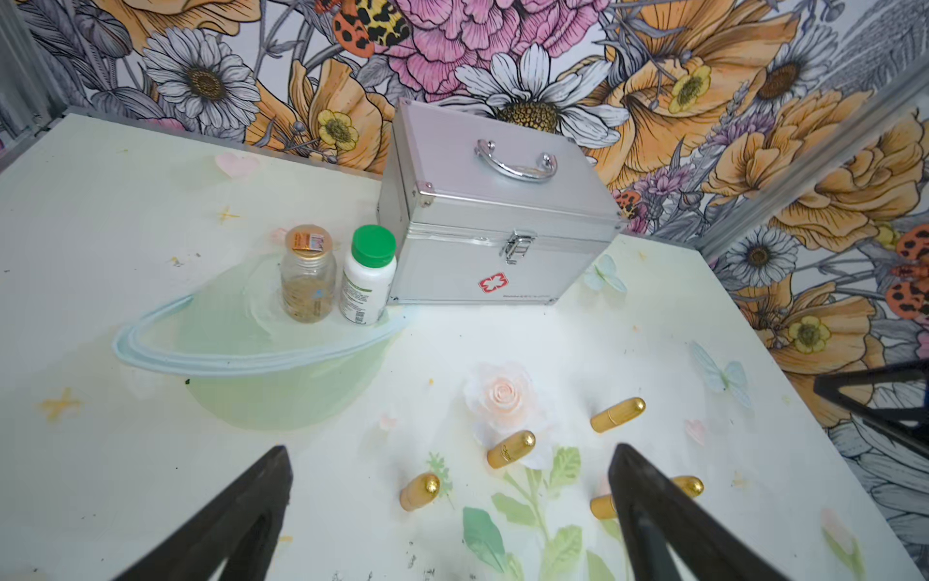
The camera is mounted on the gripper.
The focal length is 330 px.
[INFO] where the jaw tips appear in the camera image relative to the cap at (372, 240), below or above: below
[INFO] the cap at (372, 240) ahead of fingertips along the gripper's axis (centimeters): 22.5
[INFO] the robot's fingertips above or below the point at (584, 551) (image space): above
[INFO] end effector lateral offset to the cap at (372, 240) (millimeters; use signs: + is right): -76
